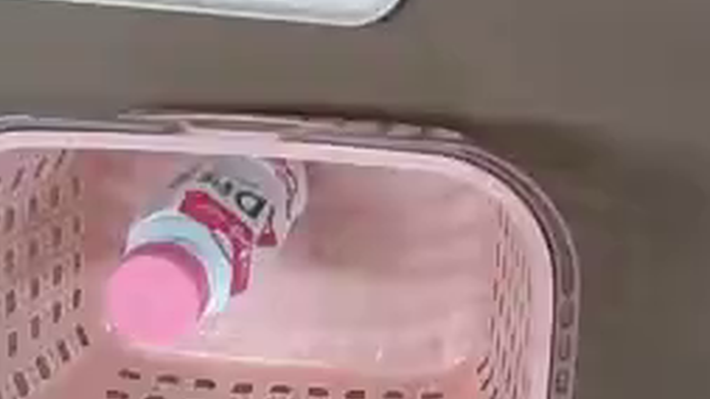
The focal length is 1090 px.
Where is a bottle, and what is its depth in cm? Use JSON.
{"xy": [228, 212], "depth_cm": 49.5}
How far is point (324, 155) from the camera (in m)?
0.46
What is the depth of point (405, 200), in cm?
63.2
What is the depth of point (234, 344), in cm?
65.1
